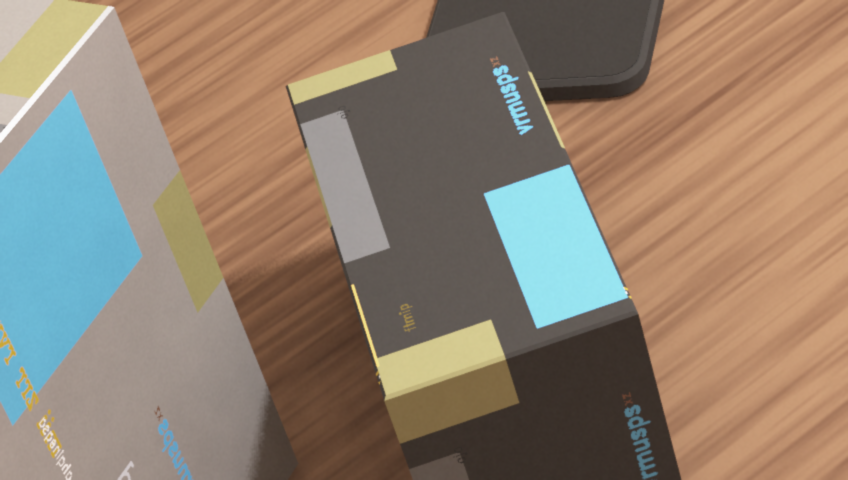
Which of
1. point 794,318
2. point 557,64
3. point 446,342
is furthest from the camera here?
point 557,64

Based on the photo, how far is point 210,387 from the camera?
64.8cm

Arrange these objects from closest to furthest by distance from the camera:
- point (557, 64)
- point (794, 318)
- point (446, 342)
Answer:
point (446, 342), point (794, 318), point (557, 64)

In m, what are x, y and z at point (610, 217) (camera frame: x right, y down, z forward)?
(0.053, -0.006, 0.733)

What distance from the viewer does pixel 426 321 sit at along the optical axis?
0.62 m

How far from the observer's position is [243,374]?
66.0 centimetres

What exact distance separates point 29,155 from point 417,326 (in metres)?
0.10

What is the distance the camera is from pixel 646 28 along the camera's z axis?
2.555 feet

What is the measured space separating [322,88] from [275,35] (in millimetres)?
146

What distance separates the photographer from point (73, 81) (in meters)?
0.58

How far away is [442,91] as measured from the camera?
0.68 m

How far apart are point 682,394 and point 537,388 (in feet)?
0.26

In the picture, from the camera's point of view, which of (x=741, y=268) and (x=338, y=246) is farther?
(x=741, y=268)

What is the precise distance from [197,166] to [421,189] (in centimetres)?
15.9

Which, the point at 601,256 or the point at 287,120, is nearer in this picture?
the point at 601,256

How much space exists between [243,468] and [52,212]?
11.4 centimetres

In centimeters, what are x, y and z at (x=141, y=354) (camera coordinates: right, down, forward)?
(-6.8, 2.7, 61.9)

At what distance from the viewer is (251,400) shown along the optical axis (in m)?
0.67

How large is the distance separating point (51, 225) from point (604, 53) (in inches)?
9.56

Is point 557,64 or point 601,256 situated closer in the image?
point 601,256

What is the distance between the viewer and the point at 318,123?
26.85 inches

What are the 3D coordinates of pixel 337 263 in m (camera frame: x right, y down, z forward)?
(-0.025, 0.007, 0.747)

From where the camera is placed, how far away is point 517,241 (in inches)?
24.78
